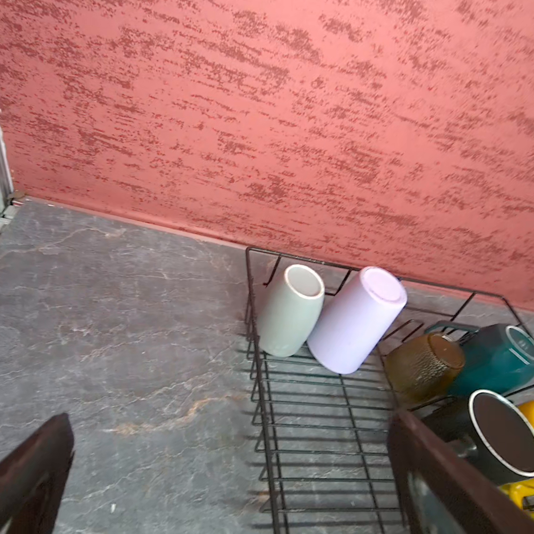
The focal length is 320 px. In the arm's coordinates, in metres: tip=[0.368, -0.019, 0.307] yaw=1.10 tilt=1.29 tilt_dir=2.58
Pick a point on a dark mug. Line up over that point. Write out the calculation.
Dark mug: at (489, 434)
Going straight down, the gripper lands: below the picture
Error right in the picture ≈ 0.333 m
Error up in the picture ≈ 0.078 m
Picture right, in the arm's axes = (cos(yaw), sin(yaw)) = (cos(1.10), sin(1.10)) = (0.454, 0.891)
Picture up, in the arm's axes = (-sin(yaw), cos(yaw)) = (-0.891, 0.454)
Move = error right × picture right + error up × picture up = 0.333 × (0.454, 0.891) + 0.078 × (-0.891, 0.454) = (0.082, 0.332) m
New position = tip + move = (0.368, -0.019) + (0.082, 0.332) = (0.450, 0.313) m
Distance to move = √(0.082² + 0.332²) = 0.342 m
Already lined up (within 0.02 m)? 0.342 ≥ 0.02, so no
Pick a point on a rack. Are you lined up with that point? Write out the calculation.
Rack: at (322, 414)
Going straight down, the gripper lands: below the picture
Error right in the picture ≈ 0.218 m
Error up in the picture ≈ 0.130 m
Picture right, in the arm's axes = (cos(yaw), sin(yaw)) = (cos(1.10), sin(1.10)) = (0.454, 0.891)
Picture up, in the arm's axes = (-sin(yaw), cos(yaw)) = (-0.891, 0.454)
Move = error right × picture right + error up × picture up = 0.218 × (0.454, 0.891) + 0.130 × (-0.891, 0.454) = (-0.017, 0.253) m
New position = tip + move = (0.368, -0.019) + (-0.017, 0.253) = (0.351, 0.234) m
Distance to move = √((-0.017)² + 0.253²) = 0.254 m
Lined up (within 0.02 m)? 0.254 ≥ 0.02, so no
